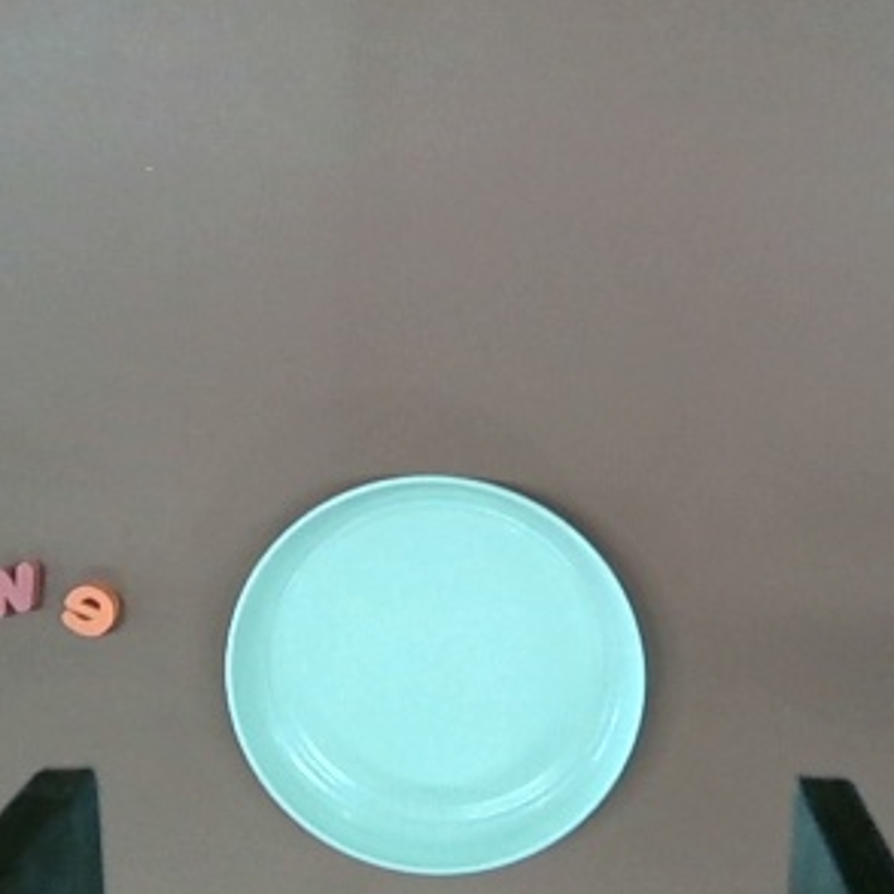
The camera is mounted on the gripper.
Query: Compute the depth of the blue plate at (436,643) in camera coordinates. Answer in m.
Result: Approximately 0.570 m.
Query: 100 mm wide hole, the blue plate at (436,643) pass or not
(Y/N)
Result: N
